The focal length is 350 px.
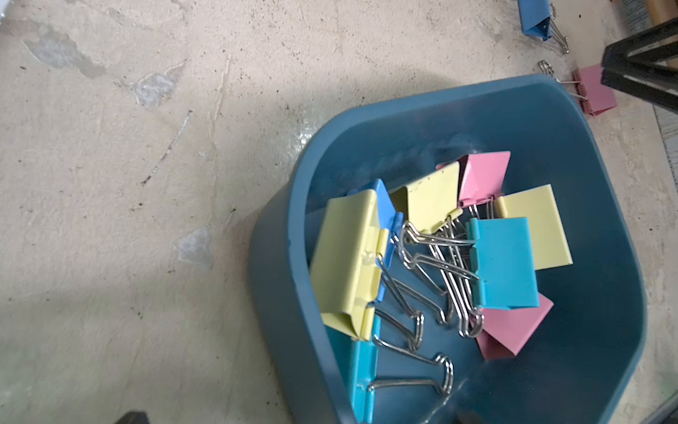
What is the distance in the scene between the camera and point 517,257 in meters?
0.217

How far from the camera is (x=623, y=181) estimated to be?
0.439m

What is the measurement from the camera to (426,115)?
15.5 centimetres

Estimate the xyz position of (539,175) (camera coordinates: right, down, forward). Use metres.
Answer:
(0.135, -0.022, 0.249)

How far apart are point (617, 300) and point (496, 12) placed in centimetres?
25.3

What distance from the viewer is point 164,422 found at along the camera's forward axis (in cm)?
11.7

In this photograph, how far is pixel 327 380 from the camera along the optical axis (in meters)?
0.092

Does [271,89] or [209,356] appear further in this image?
[271,89]

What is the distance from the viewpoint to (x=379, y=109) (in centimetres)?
13.0

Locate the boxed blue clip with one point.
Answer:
[384, 203]

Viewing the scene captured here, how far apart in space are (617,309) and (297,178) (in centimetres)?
22.0

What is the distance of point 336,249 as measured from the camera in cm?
14.1

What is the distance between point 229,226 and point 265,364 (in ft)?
0.190

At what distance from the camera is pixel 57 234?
11.3 centimetres

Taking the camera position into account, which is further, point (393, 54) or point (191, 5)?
point (393, 54)

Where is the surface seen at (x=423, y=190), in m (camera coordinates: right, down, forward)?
(0.047, -0.011, 0.203)

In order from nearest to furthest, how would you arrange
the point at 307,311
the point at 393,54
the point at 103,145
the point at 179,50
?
1. the point at 307,311
2. the point at 103,145
3. the point at 179,50
4. the point at 393,54

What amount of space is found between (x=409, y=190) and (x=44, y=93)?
0.167 metres
